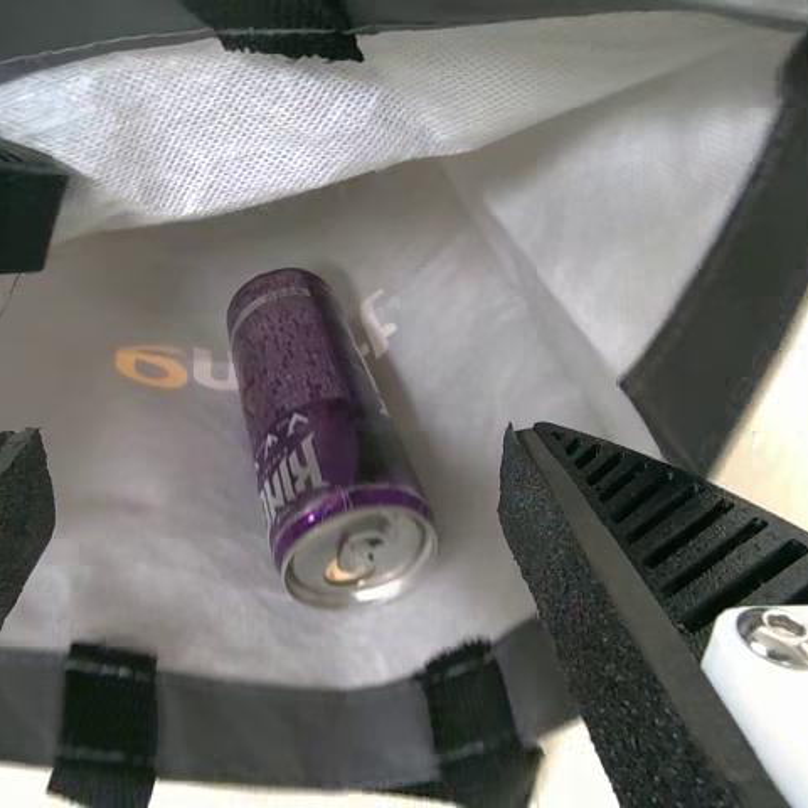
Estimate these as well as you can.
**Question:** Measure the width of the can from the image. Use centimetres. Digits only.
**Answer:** 5.2

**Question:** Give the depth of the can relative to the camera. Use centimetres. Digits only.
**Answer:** 22.6

